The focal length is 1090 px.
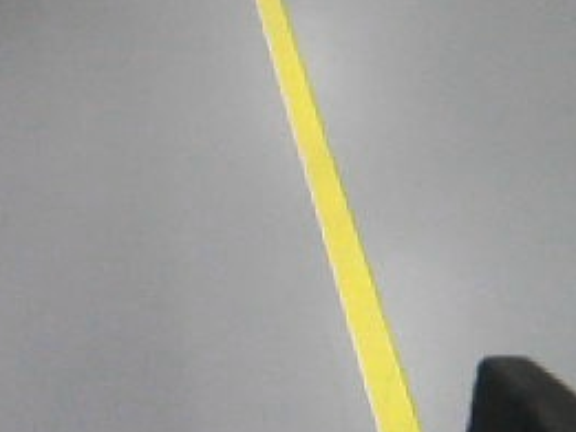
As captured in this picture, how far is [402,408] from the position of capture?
1440 mm

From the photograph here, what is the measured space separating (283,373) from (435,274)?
0.314m

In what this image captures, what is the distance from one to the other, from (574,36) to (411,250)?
31.84 inches

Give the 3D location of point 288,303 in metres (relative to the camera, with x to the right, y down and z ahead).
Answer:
(0.000, 0.124, 1.570)

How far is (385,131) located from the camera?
1921 millimetres

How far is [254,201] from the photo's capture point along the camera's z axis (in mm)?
1739

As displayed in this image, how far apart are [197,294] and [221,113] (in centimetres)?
46.3

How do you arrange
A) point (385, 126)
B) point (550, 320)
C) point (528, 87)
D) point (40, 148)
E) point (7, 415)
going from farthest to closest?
point (528, 87) > point (385, 126) > point (40, 148) > point (550, 320) > point (7, 415)

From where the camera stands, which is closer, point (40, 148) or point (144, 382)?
point (144, 382)

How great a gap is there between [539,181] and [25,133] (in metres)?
0.866

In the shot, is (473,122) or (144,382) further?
(473,122)

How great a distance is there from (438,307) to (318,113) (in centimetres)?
49.5

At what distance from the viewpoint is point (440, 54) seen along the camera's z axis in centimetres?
214.5

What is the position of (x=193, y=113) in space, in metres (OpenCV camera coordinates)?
(-0.167, -0.181, 1.912)

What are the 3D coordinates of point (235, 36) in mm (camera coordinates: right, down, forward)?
(-103, -355, 2132)

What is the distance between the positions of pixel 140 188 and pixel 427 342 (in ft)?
1.703

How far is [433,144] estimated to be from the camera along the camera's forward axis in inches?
75.03

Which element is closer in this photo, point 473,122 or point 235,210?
point 235,210

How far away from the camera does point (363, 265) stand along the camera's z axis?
1.645m

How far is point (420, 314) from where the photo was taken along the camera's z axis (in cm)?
158.1

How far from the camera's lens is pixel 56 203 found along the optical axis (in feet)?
5.534

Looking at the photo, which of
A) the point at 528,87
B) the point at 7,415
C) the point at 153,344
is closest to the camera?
the point at 7,415

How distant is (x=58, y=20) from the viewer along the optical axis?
83.47 inches
